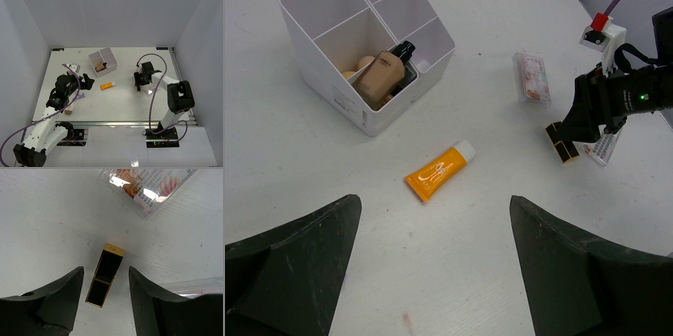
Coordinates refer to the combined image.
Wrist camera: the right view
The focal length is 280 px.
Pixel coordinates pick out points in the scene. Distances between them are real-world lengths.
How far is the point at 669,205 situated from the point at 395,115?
0.545m

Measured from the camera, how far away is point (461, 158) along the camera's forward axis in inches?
16.38

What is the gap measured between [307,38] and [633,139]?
0.618 m

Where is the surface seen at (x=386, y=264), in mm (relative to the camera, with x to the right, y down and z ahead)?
(-72, 119, 350)

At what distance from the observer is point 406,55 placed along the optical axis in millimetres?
355

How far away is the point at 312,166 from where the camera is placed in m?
0.369

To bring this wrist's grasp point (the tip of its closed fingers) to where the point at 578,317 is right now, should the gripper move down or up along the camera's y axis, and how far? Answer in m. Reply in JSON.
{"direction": "down", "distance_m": 0.023}

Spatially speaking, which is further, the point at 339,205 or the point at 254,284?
the point at 339,205

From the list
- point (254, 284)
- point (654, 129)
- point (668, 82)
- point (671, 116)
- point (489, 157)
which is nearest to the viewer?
point (254, 284)

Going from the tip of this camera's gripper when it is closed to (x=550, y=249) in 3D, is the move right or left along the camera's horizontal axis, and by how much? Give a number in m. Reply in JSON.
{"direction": "right", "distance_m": 0.041}

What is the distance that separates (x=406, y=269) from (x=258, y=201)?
203 millimetres

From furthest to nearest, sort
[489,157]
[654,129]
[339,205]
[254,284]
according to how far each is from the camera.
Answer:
[654,129], [489,157], [339,205], [254,284]

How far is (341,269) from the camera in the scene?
0.125m

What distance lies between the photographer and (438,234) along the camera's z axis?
1.256 ft

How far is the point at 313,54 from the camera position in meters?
0.325

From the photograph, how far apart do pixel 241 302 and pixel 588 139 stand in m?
0.456

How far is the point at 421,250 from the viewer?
368mm

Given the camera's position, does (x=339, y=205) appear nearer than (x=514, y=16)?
Yes

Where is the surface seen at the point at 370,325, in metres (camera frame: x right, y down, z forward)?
(-0.086, 0.181, 0.320)

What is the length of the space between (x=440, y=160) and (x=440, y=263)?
0.144 metres

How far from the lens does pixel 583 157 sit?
51.4 centimetres

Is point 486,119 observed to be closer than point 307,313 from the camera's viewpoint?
No

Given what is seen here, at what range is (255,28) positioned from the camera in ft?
1.386

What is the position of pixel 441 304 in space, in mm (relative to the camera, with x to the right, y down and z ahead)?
(-3, 172, 350)

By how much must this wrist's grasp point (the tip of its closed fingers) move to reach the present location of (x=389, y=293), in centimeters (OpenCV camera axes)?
(-6.2, 13.5, 18.8)

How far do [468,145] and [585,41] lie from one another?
218 mm

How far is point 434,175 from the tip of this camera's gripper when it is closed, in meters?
0.246
